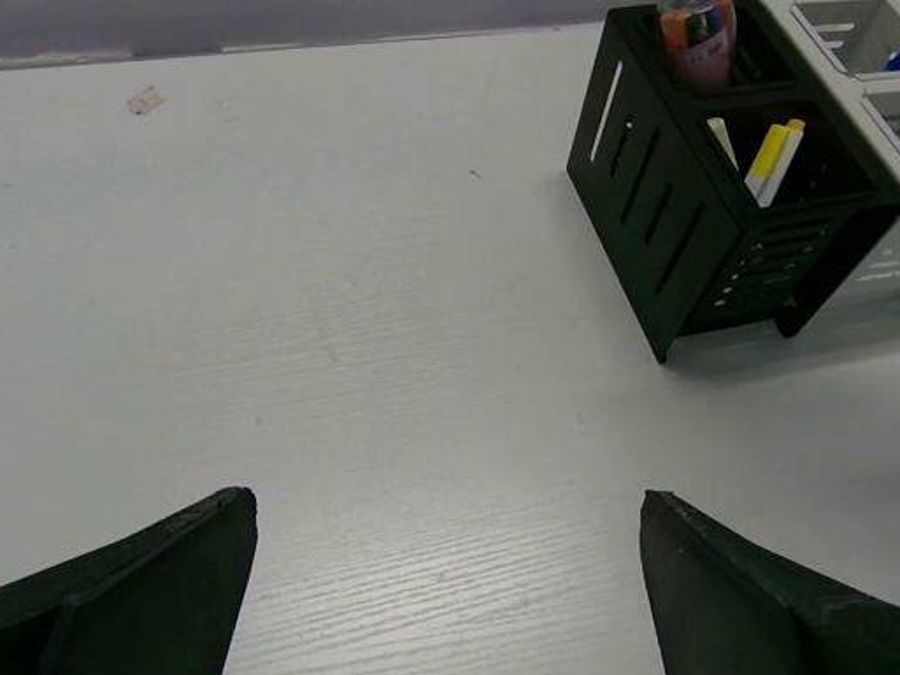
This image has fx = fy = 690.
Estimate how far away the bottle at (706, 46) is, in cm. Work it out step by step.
Actual size ~ 4.2 cm
Edges: (665, 46), (734, 46)
Apparent size = 734 - 665 = 69 px
Depth = focal length * actual size / apparent size = 690 * 4.2 / 69 = 42.0 cm
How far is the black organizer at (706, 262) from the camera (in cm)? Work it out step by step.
Actual size ~ 16.8 cm
Edges: (593, 224), (840, 107)
Apparent size = sqrt((840 - 593)**2 + (224 - 107)**2) = 273 px
Depth = focal length * actual size / apparent size = 690 * 16.8 / 273 = 42.5 cm
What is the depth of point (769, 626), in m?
0.083
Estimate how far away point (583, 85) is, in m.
0.596
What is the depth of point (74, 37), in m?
0.570
